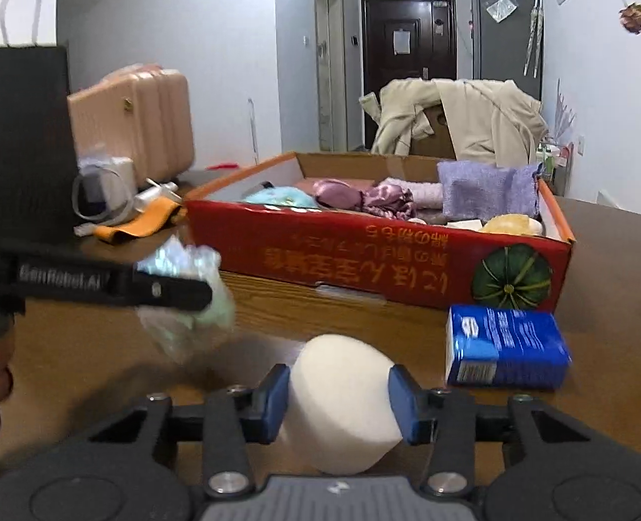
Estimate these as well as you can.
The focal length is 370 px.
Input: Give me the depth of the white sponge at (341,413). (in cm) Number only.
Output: 11.8
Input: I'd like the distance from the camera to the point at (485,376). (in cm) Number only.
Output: 19.2
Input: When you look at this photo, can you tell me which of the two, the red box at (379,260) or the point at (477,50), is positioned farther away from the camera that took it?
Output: point at (477,50)
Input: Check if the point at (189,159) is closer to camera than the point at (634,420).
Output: no
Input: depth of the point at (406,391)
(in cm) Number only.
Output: 10.6
